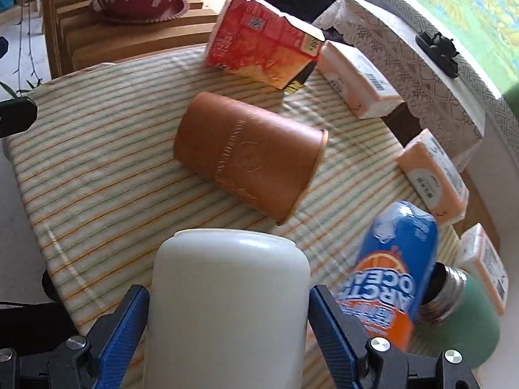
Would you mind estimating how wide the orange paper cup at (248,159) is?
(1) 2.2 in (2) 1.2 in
(1)

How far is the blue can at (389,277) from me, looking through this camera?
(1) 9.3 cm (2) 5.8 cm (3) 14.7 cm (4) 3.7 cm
(3)

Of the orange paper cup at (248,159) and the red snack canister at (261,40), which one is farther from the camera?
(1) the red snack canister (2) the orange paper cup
(1)

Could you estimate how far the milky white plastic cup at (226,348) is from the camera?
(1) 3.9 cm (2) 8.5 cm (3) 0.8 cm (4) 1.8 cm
(2)

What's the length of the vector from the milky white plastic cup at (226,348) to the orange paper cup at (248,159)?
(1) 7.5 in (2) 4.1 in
(2)

